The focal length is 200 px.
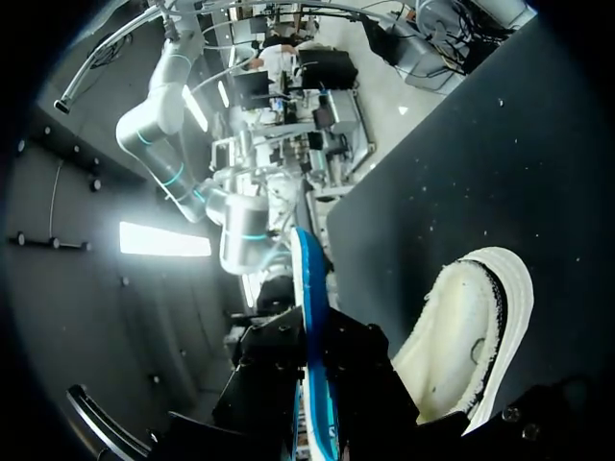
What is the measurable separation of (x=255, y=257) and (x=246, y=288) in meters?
4.749

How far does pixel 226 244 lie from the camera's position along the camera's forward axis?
414mm

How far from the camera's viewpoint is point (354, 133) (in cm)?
182.9

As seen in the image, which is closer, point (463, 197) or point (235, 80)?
point (463, 197)

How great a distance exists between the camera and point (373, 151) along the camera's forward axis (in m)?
1.676

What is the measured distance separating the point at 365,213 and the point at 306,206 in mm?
1000

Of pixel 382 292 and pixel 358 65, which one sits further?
pixel 358 65

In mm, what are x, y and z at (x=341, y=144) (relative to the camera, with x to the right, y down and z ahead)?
(324, -1044, 2129)

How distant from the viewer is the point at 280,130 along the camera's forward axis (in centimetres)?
189.3

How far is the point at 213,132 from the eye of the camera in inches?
170.72

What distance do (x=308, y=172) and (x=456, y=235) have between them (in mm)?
3329

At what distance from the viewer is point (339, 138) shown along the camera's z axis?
6.941 feet

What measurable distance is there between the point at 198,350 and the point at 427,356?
4.224 m

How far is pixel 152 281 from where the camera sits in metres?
2.222

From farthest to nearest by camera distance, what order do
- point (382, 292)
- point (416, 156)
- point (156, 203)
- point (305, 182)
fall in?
point (156, 203) → point (305, 182) → point (382, 292) → point (416, 156)

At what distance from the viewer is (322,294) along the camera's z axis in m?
0.101

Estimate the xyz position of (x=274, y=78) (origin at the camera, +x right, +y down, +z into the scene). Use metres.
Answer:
(-0.453, -1.854, 1.819)

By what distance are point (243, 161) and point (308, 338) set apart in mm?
1851

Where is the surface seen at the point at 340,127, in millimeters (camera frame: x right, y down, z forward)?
(263, -1040, 1727)

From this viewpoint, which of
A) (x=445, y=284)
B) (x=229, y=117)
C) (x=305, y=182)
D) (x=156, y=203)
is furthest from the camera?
(x=229, y=117)

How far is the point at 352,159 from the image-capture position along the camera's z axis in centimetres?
203.9

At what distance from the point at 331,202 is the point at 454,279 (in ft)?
4.545

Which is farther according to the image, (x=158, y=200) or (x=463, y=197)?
(x=158, y=200)
